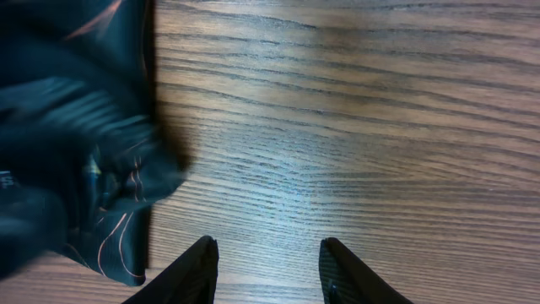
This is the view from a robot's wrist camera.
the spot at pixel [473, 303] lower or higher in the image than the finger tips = lower
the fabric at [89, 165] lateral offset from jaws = 100 mm left
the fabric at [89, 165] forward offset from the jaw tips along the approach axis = 63 mm
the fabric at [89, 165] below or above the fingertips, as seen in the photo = above
